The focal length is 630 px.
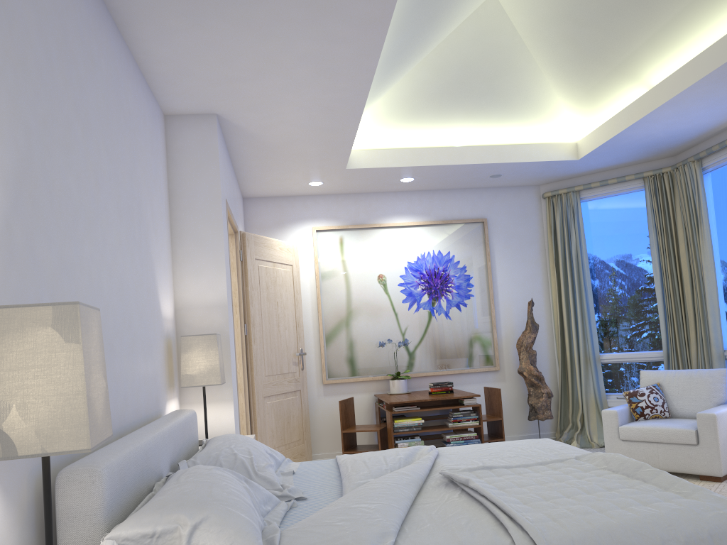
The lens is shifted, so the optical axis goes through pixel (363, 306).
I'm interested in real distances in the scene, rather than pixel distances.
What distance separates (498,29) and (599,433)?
358 cm

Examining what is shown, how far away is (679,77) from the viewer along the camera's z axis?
3954 mm

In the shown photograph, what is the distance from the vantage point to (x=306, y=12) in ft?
8.83

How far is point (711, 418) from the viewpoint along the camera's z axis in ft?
13.5

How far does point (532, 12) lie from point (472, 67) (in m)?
0.60

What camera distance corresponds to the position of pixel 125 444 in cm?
192

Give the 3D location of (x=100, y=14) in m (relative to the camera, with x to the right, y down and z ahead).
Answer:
(-1.02, -1.13, 2.44)

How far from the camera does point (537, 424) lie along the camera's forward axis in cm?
600

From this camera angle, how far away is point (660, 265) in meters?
5.51

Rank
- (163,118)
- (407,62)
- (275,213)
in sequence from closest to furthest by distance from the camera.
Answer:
1. (163,118)
2. (407,62)
3. (275,213)

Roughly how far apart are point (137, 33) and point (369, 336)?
359 centimetres

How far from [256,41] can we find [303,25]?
253 mm

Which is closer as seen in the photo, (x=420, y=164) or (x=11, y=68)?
(x=11, y=68)

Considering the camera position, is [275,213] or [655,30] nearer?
[655,30]

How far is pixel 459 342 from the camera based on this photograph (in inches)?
235

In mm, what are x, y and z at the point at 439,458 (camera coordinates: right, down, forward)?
(347, 690, 2855)

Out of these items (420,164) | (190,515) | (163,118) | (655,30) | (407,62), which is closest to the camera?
(190,515)

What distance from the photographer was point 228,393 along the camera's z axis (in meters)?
3.64

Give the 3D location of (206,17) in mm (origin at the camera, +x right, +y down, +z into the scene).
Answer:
(-666, -1229, 2675)

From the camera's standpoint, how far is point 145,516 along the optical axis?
1.54 m

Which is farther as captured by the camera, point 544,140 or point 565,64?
point 544,140

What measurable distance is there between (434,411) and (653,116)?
3.07 metres

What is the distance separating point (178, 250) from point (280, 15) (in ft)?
4.98
